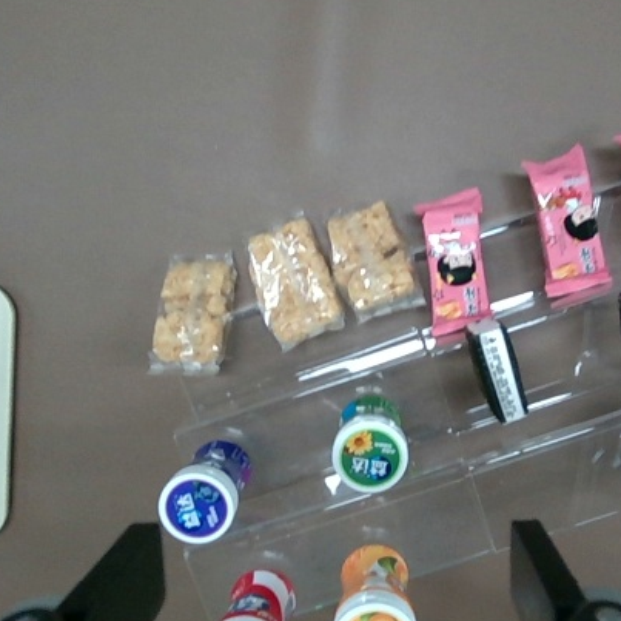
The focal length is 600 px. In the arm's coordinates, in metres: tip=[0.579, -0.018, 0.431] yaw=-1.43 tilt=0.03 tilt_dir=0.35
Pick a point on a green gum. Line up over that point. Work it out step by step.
Green gum: at (372, 446)
Where the gripper would land: (375, 335)
Error right in the image ~ -0.001 m
Error up in the image ~ -0.063 m
Image right, in the arm's axes = (cos(yaw), sin(yaw)) = (cos(-1.43), sin(-1.43)) = (0.140, -0.990)
Image up, in the arm's axes = (-sin(yaw), cos(yaw)) = (0.990, 0.140)
Move = error right * image right + error up * image up = -0.001 * (0.140, -0.990) + (-0.063) * (0.990, 0.140) = (-0.063, -0.008) m
Target = tip + move = (0.579, -0.018) + (-0.063, -0.008) = (0.516, -0.026) m
Length of the move = sqrt((-0.063)**2 + (-0.008)**2) = 0.064 m
Lined up to begin with (within 0.02 m)? 0.064 >= 0.02, so no
